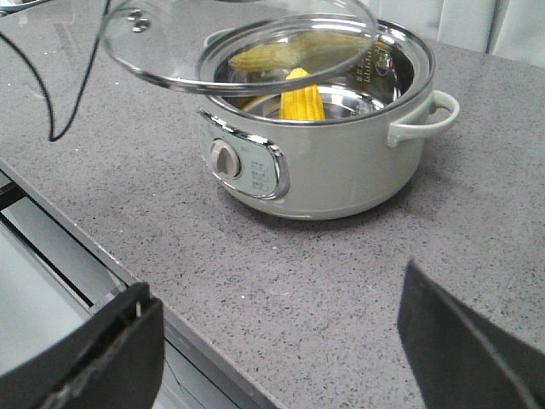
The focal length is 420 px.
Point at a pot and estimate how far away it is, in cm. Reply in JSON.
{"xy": [332, 168], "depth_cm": 37.2}
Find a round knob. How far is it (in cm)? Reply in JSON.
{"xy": [224, 158], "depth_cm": 40.0}
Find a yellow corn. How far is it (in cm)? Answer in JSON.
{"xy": [301, 104], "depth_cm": 45.1}
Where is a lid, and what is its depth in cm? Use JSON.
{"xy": [213, 47], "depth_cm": 46.3}
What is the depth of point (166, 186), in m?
0.507
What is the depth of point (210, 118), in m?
0.399
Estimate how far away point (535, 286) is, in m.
0.374
